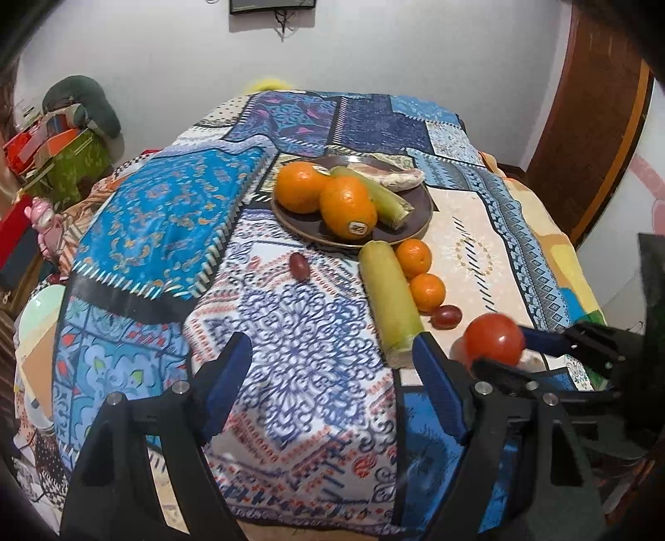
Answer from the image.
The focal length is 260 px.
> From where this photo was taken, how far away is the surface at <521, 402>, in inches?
About 2.5 inches.
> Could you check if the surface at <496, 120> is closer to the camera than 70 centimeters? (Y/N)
N.
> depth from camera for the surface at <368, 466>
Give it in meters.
About 0.125 meters.
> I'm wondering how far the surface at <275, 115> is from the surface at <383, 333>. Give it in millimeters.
About 472 millimeters.
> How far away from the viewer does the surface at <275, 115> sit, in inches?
About 17.6 inches.
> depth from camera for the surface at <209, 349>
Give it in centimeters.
About 15.7 centimeters.
